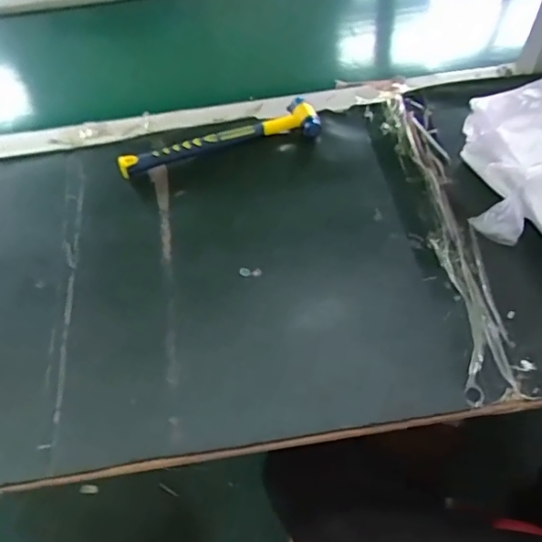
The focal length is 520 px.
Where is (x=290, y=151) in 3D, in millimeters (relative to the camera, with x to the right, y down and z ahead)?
(23, -141, 620)

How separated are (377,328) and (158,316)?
21.8 centimetres

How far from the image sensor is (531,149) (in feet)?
1.79

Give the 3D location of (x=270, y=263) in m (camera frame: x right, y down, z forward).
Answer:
(0.000, -0.008, 0.556)

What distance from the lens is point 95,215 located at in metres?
0.58

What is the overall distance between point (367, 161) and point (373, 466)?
42.6 cm

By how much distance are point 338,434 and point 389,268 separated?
0.590ft

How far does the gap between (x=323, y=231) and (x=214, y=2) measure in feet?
1.78

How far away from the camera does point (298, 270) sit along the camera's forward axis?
549 mm

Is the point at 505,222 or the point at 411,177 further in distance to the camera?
the point at 411,177

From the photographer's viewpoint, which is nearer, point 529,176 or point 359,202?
point 529,176

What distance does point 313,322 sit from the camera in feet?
1.71

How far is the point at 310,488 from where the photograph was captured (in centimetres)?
67.2

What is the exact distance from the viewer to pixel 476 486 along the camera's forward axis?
0.75 m

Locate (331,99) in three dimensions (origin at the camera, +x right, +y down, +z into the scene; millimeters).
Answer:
(79, -223, 680)

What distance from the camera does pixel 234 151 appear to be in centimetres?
62.7

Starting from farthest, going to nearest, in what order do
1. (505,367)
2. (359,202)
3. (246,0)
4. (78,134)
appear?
(246,0)
(78,134)
(359,202)
(505,367)

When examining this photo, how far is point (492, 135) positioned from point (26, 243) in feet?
1.70

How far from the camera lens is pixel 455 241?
1.811 ft

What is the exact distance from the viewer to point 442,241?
0.56 meters

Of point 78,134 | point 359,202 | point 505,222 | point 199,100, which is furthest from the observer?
point 199,100

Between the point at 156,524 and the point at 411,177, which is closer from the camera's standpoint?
the point at 411,177

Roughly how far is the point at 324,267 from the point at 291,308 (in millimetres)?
59
